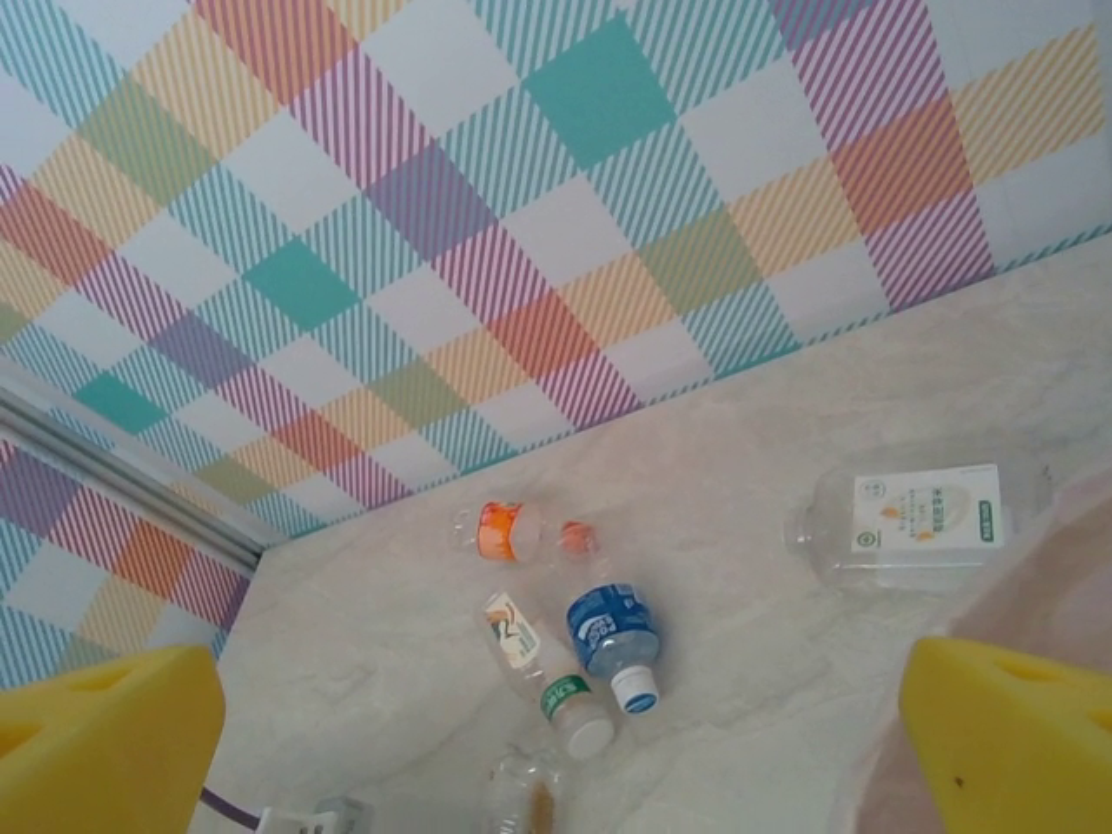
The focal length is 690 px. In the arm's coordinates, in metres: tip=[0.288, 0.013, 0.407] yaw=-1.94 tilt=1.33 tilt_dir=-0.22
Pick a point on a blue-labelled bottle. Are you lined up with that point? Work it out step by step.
Blue-labelled bottle: pixel (612, 629)
Spot straight below the gripper: below the picture
Offset right in the picture ≈ -0.162 m
Offset up in the picture ≈ 0.226 m
Picture right, in the arm's axes = (cos(yaw), sin(yaw)) = (cos(-1.94), sin(-1.94)) = (-0.361, -0.933)
Picture up, in the arm's axes = (-sin(yaw), cos(yaw)) = (0.933, -0.361)
Move = offset right × picture right + offset up × picture up = -0.162 × (-0.361, -0.933) + 0.226 × (0.933, -0.361) = (0.269, 0.070) m
Target = tip + move = (0.288, 0.013) + (0.269, 0.070) = (0.557, 0.083) m
Length of the move = √(0.269² + 0.070²) = 0.278 m
Lined up (within 0.02 m)? 0.278 ≥ 0.02, so no
